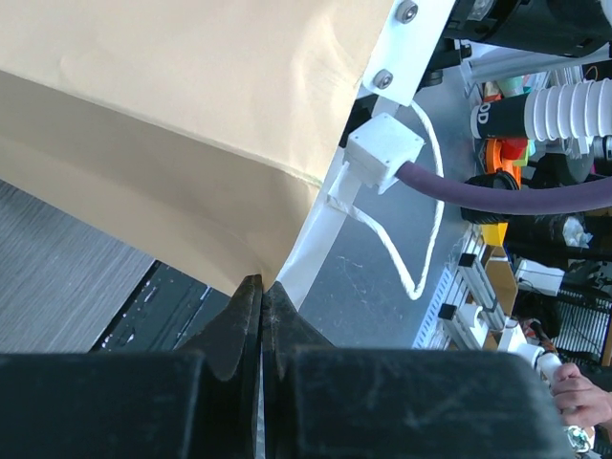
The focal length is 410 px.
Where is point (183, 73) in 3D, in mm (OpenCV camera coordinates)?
(-32, -41, 105)

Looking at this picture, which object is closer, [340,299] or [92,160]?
[92,160]

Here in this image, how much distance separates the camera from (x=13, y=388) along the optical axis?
29 millimetres

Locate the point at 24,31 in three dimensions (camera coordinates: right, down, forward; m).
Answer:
(-0.085, -0.060, 0.116)

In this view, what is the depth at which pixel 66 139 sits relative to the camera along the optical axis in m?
0.128

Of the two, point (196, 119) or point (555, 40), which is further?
point (555, 40)

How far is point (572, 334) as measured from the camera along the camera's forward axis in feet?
9.903

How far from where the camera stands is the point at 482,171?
33.92 inches

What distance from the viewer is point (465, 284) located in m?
0.828

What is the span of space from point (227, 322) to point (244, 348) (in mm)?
16

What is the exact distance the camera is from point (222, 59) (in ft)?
0.343

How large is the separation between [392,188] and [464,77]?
0.984 ft

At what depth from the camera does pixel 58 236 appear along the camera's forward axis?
11.65 inches

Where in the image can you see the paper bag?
(148, 115)

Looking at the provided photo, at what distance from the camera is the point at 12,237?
273 millimetres

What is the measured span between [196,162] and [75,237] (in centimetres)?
24.7

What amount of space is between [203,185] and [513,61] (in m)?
0.759
